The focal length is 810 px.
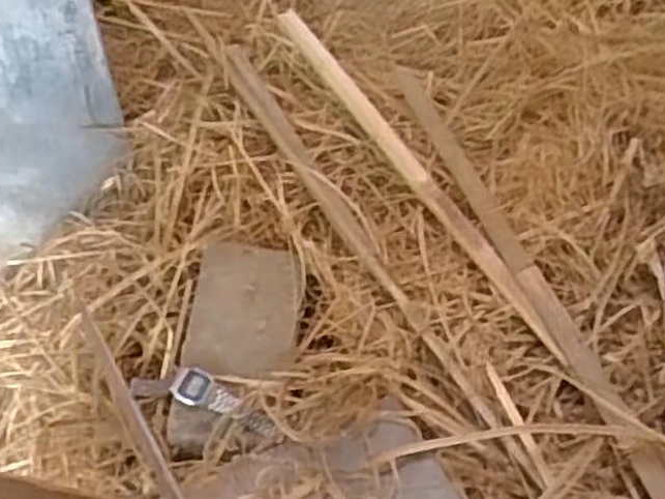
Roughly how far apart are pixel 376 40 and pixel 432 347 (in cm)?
43.8

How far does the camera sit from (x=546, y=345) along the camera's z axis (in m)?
0.724

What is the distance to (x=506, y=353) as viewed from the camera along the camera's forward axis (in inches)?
29.56

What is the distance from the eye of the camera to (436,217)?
0.811 m

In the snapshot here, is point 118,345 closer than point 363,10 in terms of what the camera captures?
Yes

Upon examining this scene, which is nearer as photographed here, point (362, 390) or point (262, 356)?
point (362, 390)

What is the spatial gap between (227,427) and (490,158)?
377mm

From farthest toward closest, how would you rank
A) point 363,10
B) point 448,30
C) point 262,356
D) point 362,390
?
point 363,10 → point 448,30 → point 262,356 → point 362,390

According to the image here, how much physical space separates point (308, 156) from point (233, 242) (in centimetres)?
13.3

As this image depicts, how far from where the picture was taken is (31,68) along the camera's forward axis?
0.721 meters

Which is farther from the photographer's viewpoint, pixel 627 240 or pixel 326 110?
pixel 326 110

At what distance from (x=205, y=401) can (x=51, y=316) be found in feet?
0.628

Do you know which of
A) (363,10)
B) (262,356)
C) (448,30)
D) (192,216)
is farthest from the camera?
(363,10)

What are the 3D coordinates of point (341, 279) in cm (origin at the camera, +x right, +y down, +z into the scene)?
(0.9, 2.9, 78.6)

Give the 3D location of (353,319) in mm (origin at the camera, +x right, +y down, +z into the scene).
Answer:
(19, 65, 753)

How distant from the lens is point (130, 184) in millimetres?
863

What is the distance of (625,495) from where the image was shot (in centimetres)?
68.4

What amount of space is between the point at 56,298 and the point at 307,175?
0.281 metres

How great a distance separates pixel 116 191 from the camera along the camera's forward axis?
2.837 ft

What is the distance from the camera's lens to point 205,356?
72.6cm

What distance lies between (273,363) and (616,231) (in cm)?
33.6

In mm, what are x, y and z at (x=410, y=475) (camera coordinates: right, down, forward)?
(59, 171, 618)

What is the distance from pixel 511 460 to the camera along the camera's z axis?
2.195 ft
